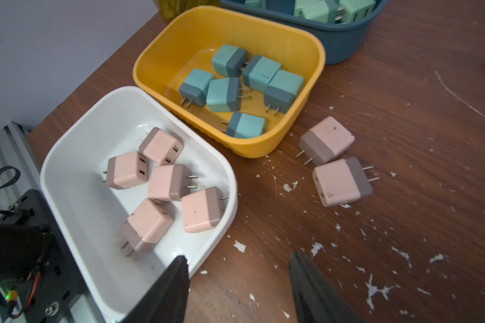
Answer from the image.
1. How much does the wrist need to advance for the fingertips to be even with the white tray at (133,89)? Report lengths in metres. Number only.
0.207
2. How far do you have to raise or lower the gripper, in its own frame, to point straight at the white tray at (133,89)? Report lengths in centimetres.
5.9 up
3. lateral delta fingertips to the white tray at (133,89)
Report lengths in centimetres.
14.2 left
